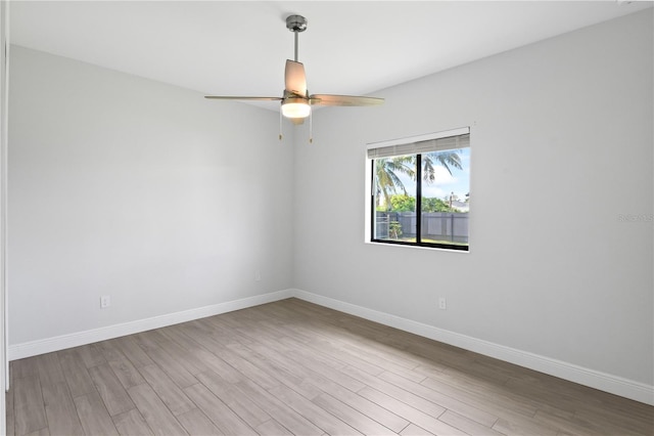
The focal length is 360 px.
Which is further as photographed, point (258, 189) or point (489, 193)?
point (258, 189)

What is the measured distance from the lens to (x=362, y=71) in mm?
3465

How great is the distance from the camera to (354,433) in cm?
212

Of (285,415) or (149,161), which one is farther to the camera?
(149,161)

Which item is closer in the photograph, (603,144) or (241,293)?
(603,144)

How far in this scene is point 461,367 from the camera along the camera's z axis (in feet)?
9.61

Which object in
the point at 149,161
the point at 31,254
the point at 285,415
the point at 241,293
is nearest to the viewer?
the point at 285,415

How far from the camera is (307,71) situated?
3465 millimetres

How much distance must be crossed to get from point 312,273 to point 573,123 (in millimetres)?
3348

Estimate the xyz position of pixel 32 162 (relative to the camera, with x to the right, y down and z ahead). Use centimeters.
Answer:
(-254, -48, 307)

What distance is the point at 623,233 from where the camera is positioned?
2512mm

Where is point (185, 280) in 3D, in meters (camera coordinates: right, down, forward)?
(-1.61, 0.71, 4.05)

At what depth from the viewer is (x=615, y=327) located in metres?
2.54

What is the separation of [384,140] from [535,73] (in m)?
1.54

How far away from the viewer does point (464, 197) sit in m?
3.48

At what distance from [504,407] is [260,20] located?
3.20 meters

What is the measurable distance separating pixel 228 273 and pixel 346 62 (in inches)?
110

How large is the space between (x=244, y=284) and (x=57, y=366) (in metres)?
2.07

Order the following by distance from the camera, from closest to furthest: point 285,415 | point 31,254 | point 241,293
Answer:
point 285,415, point 31,254, point 241,293

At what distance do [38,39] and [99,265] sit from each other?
78.5 inches

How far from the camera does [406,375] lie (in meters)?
2.81

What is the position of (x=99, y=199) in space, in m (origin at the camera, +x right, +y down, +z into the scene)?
(-2.19, -0.18, 3.43)

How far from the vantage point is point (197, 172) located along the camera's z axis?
412 cm
